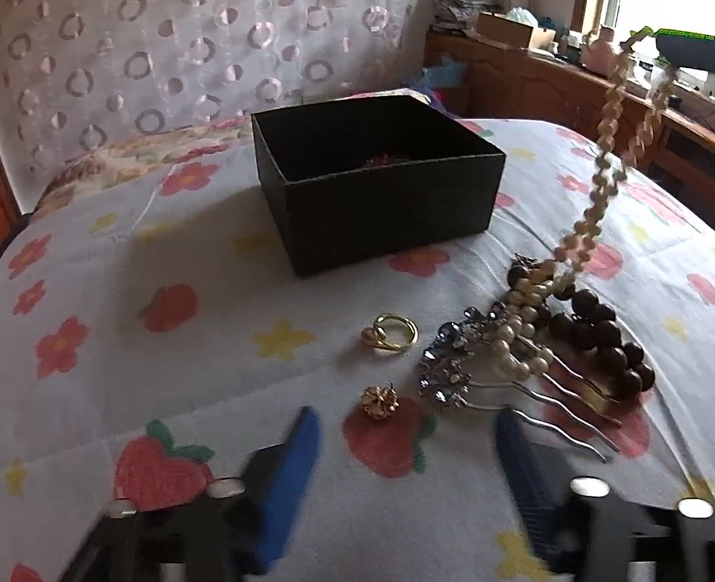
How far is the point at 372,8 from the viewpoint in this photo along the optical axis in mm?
1655

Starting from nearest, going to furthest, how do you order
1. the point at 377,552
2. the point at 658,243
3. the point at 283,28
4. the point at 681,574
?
1. the point at 681,574
2. the point at 377,552
3. the point at 658,243
4. the point at 283,28

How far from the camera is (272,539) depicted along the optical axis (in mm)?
67

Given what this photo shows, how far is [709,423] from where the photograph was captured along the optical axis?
0.123 meters

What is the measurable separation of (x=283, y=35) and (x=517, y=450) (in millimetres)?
2111

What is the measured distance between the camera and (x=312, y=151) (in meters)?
0.275

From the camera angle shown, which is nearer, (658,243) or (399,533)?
(399,533)

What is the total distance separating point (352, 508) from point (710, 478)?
0.548 ft

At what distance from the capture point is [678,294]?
19.3 cm

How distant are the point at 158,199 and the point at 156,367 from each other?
17.7cm

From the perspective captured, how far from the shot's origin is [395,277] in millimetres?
204

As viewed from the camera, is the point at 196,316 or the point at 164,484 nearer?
the point at 164,484

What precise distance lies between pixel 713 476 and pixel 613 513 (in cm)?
13.2

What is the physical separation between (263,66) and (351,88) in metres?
0.521

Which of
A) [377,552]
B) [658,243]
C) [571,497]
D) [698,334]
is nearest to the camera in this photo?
[571,497]

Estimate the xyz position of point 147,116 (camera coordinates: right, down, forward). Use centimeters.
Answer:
(-110.5, -90.3, 160.2)

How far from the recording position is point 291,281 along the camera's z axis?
0.204m

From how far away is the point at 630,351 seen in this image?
0.149 m

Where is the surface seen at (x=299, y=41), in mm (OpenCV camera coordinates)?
(-343, -1307, 1683)

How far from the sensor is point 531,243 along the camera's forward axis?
228mm

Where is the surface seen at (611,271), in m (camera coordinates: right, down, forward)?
(0.164, -0.016, 0.209)

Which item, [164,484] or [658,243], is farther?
[658,243]

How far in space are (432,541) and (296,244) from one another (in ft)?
0.474
